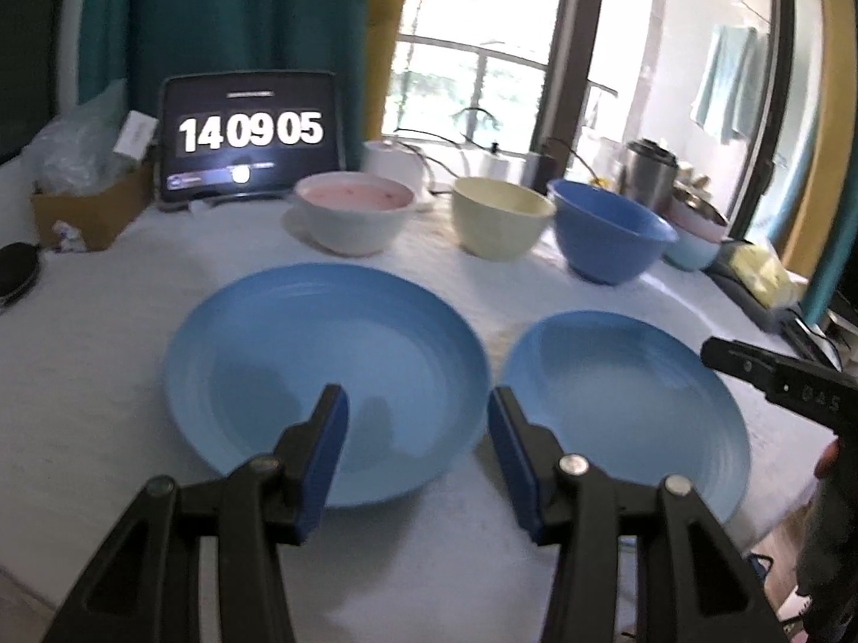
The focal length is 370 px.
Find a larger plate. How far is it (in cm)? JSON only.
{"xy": [626, 414], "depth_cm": 22.0}
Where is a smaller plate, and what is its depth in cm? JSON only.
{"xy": [327, 360], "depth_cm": 23.1}
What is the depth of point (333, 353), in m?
0.236
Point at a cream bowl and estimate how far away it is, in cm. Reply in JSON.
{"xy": [499, 223], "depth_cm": 34.3}
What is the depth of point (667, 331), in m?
0.324
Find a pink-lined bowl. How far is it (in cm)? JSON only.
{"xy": [354, 216], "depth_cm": 29.6}
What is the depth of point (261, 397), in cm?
19.6
